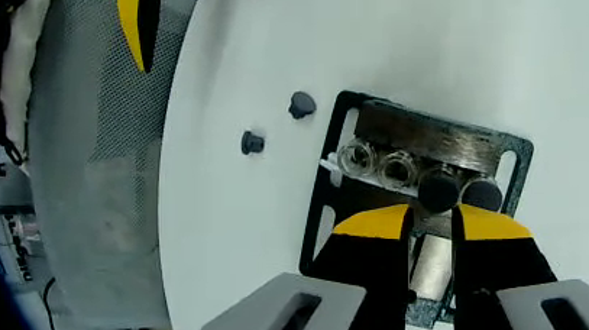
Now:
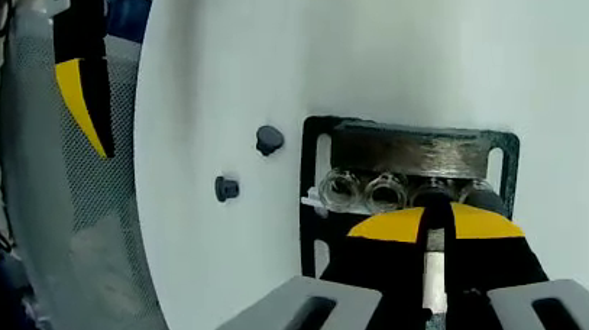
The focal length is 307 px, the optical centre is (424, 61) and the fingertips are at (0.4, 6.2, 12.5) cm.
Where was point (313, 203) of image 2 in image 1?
[330, 167]
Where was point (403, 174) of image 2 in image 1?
[417, 155]
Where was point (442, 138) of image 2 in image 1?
[460, 129]
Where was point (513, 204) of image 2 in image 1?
[516, 206]
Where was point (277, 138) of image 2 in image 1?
[309, 104]
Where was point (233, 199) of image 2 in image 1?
[256, 154]
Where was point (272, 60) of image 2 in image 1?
[316, 34]
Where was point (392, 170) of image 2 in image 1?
[409, 149]
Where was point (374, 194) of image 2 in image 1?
[387, 167]
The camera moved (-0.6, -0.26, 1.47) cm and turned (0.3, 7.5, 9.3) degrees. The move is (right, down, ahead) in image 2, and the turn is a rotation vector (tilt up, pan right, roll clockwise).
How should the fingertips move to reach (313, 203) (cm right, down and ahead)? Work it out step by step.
Match in image 1: (330, 167)
Lens distortion: too large to triangulate
Estimated depth ≈ 13.6 cm
Right of the camera ≈ -5.6 cm
Down from the camera ≈ 7.1 cm
From the fingertips = (right, down, depth) − fingertips = (-5.6, 7.1, 13.6) − (0.4, 6.2, 12.5) = (-6.0, 0.9, 1.1) cm
Would the fingertips close on that exact spot? no
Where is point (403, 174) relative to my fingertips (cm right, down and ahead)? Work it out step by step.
Match in image 1: (417, 155)
Lens distortion: too large to triangulate
Estimated depth ≈ 14.1 cm
Right of the camera ≈ -1.1 cm
Down from the camera ≈ 5.4 cm
From the fingertips = (right, down, depth) − fingertips = (-1.1, 5.4, 14.1) − (0.4, 6.2, 12.5) = (-1.5, -0.8, 1.6) cm
Would the fingertips close on that exact spot? no
